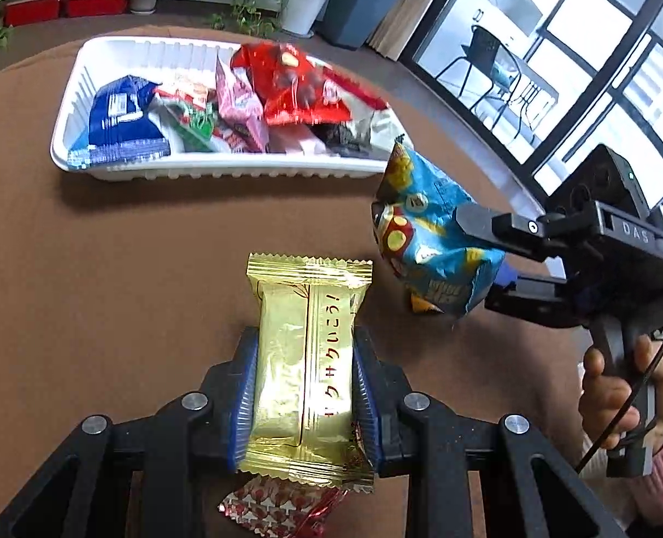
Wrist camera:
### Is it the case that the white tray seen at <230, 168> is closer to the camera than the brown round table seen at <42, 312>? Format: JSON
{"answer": false}

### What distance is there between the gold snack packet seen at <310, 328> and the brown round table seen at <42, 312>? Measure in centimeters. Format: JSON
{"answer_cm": 15.2}

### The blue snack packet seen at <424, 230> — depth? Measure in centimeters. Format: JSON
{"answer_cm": 16.4}

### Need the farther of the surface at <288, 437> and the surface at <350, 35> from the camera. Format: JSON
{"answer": "surface at <350, 35>"}

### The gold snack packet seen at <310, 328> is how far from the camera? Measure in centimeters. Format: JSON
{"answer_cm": 11.6}

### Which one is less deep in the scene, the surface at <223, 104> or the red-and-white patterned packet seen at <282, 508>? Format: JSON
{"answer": "red-and-white patterned packet seen at <282, 508>"}

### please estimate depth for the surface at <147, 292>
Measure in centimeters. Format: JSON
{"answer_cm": 17.2}

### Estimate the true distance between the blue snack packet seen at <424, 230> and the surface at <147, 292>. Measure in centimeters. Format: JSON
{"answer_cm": 15.6}

